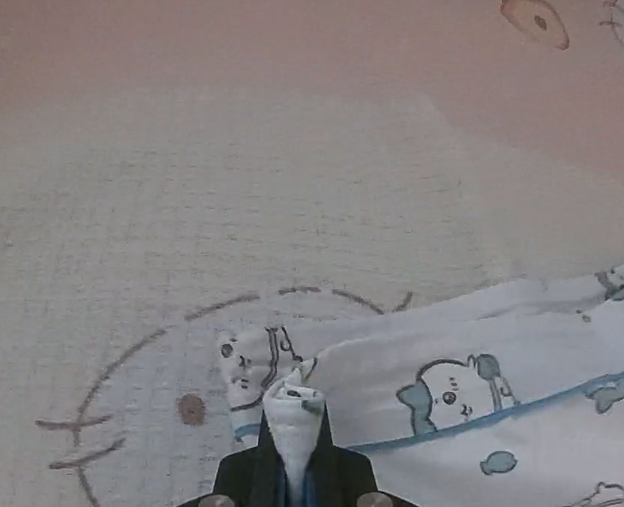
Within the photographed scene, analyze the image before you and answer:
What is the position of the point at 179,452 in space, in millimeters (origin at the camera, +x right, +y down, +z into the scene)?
(-44, 65, 137)

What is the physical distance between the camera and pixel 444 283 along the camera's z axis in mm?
189

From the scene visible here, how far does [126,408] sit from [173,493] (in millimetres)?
33

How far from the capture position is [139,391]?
0.477 ft

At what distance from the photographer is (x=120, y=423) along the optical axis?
0.138 meters

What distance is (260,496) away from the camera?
0.075 metres

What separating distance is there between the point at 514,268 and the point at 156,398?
164 mm

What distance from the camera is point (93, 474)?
12.7 cm

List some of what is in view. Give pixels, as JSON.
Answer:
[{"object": "white garment", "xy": [540, 436]}, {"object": "pink bedsheet", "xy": [226, 99]}]

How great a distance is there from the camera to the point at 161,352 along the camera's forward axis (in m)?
0.154

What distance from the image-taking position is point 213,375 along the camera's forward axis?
0.153 meters

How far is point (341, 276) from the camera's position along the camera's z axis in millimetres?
183

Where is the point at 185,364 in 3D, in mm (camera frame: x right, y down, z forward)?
(-44, 38, 153)
